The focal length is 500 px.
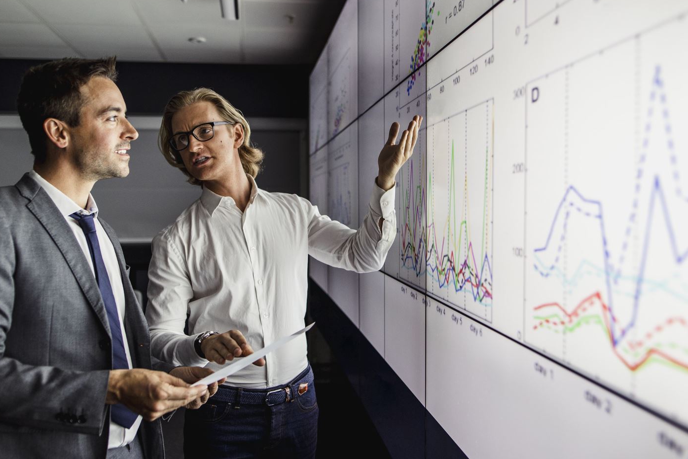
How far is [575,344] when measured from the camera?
0.76 meters

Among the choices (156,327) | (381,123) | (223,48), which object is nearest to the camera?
(156,327)

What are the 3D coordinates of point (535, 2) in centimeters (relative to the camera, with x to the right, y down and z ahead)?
(33, -39, 84)

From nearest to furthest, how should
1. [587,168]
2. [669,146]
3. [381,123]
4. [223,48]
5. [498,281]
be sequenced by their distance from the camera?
[669,146], [587,168], [498,281], [381,123], [223,48]

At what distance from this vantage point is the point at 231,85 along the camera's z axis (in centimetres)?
467

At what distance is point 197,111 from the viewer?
1.46 metres

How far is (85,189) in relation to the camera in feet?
4.01

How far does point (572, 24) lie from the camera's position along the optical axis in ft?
2.44

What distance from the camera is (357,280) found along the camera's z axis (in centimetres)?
228

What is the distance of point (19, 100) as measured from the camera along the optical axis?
119 cm

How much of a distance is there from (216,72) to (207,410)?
393cm

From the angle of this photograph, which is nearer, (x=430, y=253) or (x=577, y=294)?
(x=577, y=294)

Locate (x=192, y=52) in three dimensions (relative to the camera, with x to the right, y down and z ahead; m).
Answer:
(-1.30, -1.52, 4.26)

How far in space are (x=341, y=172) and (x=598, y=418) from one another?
2.10 metres

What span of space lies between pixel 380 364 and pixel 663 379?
1390 mm

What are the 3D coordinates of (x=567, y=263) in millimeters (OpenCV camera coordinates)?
(347, 52, 775)

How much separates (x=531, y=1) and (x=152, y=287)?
1.17m

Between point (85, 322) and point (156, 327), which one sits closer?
point (85, 322)

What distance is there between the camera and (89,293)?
1.06 m

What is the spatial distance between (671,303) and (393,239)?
0.85 metres

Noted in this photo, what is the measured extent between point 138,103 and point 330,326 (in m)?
2.86

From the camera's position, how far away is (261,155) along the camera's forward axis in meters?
1.72

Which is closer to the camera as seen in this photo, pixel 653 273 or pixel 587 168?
pixel 653 273
